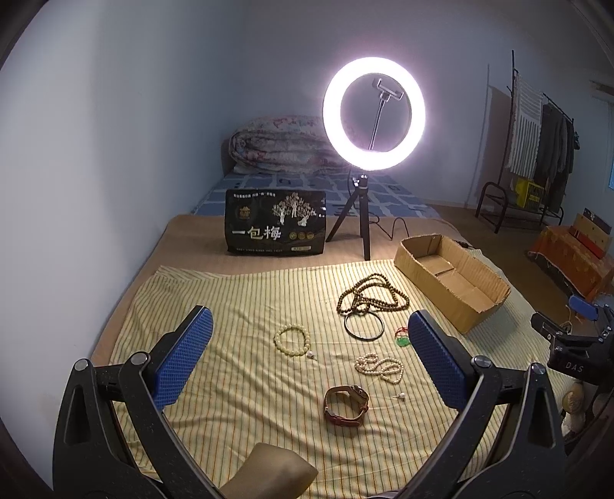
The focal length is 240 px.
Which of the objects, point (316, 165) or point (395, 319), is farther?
point (316, 165)

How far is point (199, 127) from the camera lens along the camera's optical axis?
80.5cm

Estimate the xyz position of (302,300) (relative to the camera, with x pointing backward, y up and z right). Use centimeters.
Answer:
(-42.8, -10.8, -1.0)

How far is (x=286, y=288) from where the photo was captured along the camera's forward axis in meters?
0.46

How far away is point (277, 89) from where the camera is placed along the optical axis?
1.39 metres

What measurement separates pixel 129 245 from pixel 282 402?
45.2cm

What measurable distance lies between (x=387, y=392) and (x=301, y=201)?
42.7 centimetres

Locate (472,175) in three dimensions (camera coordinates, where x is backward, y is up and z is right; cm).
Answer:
(-183.7, 65.7, 161.4)

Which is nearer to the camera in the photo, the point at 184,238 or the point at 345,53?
the point at 184,238

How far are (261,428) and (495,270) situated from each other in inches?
27.03

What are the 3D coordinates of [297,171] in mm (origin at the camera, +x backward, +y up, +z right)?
(-1271, 391, -56)

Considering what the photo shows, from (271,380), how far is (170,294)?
26.1 centimetres

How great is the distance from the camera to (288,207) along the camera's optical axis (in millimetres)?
537

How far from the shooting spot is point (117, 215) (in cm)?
37.3

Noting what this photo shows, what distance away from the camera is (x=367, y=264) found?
0.54m

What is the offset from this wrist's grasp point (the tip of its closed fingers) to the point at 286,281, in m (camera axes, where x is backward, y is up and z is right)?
(-0.344, -0.044, -0.043)

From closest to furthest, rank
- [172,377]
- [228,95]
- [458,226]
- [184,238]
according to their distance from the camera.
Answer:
[172,377] → [184,238] → [228,95] → [458,226]

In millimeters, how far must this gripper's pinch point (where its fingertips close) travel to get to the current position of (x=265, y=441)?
225

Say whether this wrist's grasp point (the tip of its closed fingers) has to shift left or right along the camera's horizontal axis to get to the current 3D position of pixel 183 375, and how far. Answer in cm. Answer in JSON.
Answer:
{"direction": "left", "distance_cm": 5.0}

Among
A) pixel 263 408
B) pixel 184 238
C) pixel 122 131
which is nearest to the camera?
pixel 263 408

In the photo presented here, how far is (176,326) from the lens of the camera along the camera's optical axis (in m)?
0.34

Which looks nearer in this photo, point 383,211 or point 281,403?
point 281,403

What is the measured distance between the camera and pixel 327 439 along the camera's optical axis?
21.4cm

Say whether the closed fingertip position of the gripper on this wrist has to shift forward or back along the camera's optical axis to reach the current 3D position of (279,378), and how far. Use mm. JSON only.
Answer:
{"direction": "forward", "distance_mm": 160}

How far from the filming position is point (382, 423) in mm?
229

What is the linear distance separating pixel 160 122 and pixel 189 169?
27.4cm

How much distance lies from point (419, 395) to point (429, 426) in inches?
2.11
